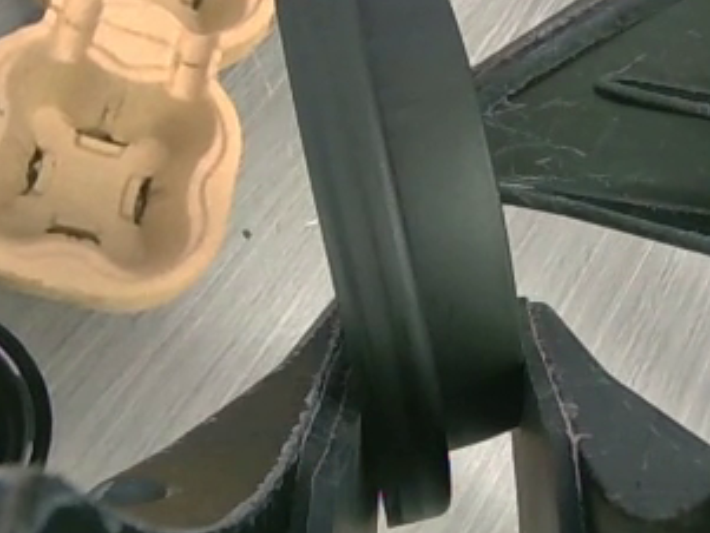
- distance from camera to the spot at pixel x=536, y=293 (cm): 50.2
- distance from camera to the spot at pixel x=534, y=399 (cm): 10.0
- distance from camera to the spot at pixel x=513, y=196 (cm): 15.9
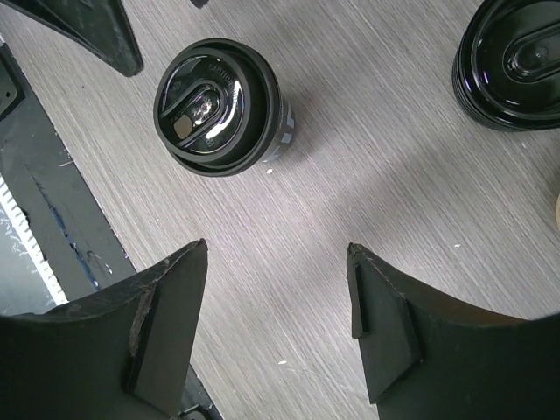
- distance from camera to the spot at pixel x=408, y=113 (cm): 28.2
- distance from camera to the spot at pixel x=340, y=362 (cm): 31.7
- distance from camera to the spot at pixel x=465, y=143 (cm): 27.1
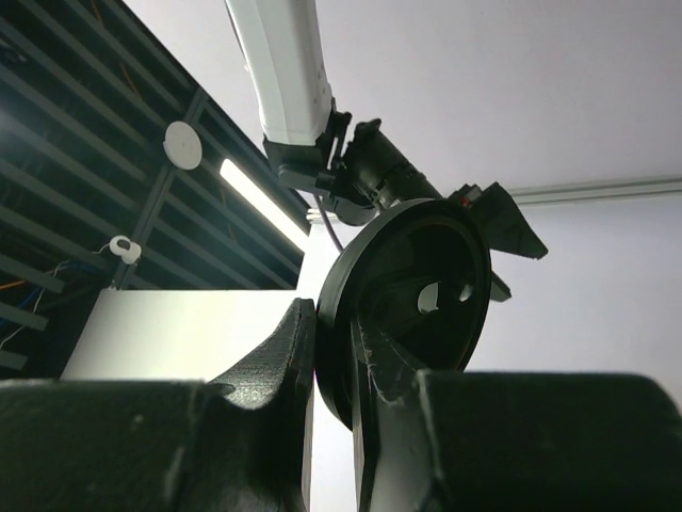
- distance from camera to the spot at pixel x=329, y=117 (cm): 40.5
- distance from camera to the spot at pixel x=275, y=229 (cm): 232.4
- distance from camera to the spot at pixel x=467, y=64 (cm): 64.8
